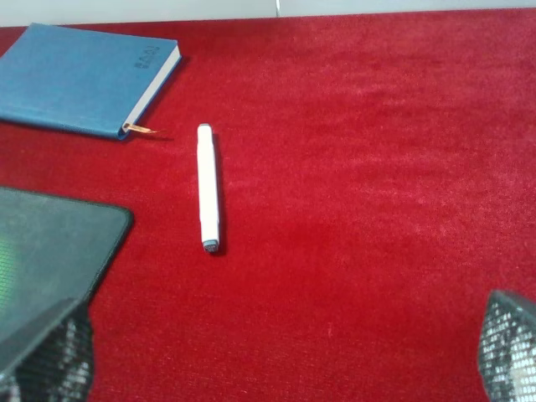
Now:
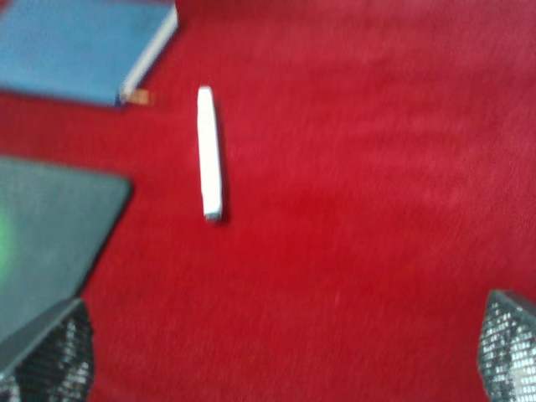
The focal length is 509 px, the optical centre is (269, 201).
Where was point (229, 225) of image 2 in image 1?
[226, 257]
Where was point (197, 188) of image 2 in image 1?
[194, 219]
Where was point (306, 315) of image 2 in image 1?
[298, 346]
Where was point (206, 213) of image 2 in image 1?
[204, 244]
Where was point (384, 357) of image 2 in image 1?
[375, 389]
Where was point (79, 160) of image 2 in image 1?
[81, 191]
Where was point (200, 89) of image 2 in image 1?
[200, 122]
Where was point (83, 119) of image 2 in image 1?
[86, 151]
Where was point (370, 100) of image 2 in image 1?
[364, 134]
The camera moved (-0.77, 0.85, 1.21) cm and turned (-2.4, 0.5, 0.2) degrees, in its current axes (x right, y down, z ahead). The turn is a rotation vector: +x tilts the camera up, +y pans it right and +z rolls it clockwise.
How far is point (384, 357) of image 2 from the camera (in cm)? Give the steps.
Same point in image 1: (375, 389)
Lens distortion: small
Corrected for the turn = (375, 389) rotated by (2.4, -0.5, -0.2) degrees = (369, 364)
Parallax in x = 369 − 384 = -15 px
Pixels from centre = 369 − 269 = 100 px
Depth = (focal length × move right − pixels from centre × move ahead) / parallax = (509 × (-0.77) − 100 × 1.21) / (-15) = (-391.93 − 121) / (-15) = -512.93 / (-15) = 34.2 cm
